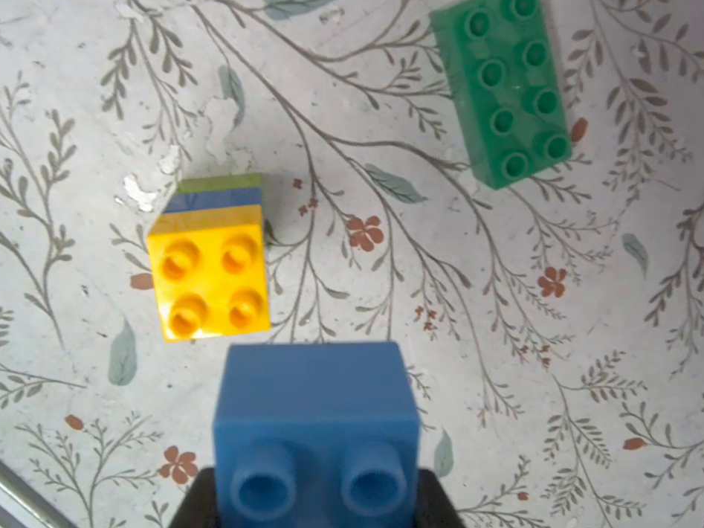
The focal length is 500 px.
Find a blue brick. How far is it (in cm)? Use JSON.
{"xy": [318, 419], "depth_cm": 7.2}
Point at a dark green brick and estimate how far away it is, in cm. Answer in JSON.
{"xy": [492, 37], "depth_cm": 17.0}
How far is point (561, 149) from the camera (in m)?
0.18
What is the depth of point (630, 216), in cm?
21.7
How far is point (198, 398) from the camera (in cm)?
22.2
